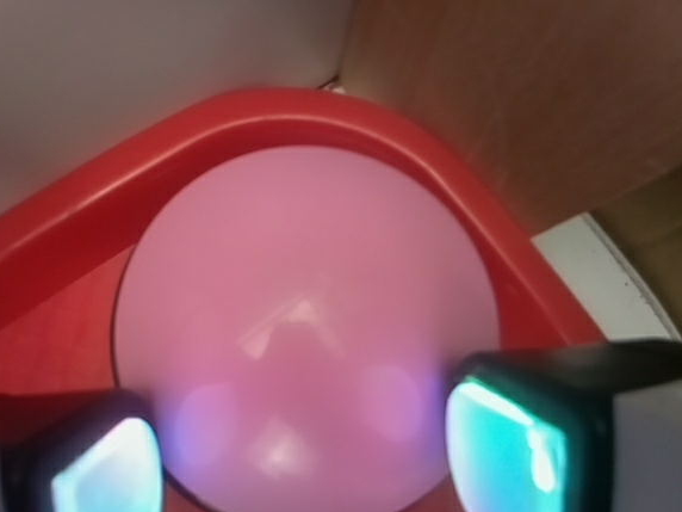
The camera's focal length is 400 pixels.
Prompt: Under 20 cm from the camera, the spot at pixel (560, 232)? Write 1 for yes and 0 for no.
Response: 1

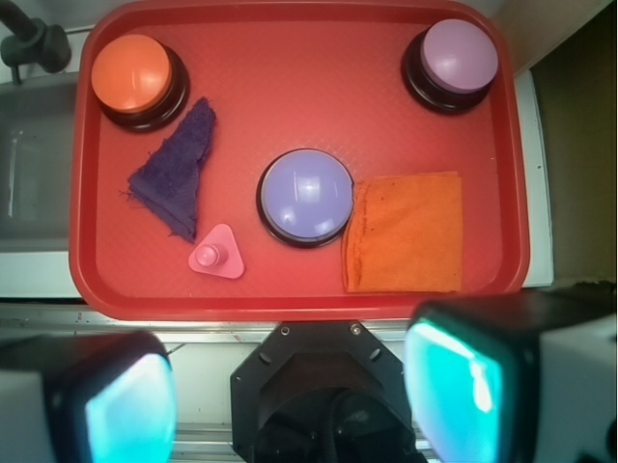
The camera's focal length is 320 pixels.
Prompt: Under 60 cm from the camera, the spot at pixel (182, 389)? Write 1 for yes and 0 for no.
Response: 1

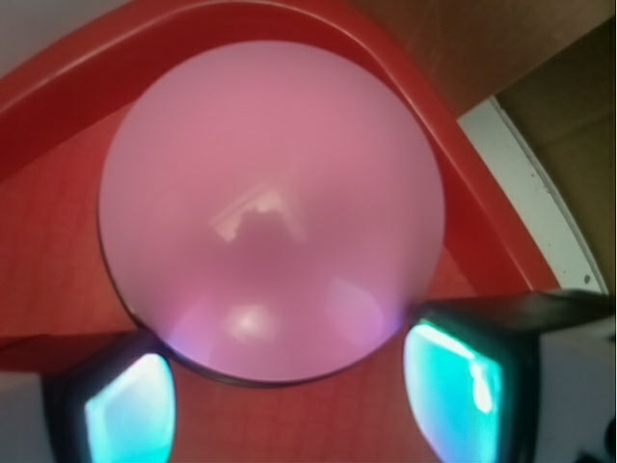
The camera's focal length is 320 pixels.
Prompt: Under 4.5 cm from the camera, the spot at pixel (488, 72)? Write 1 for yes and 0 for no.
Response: 0

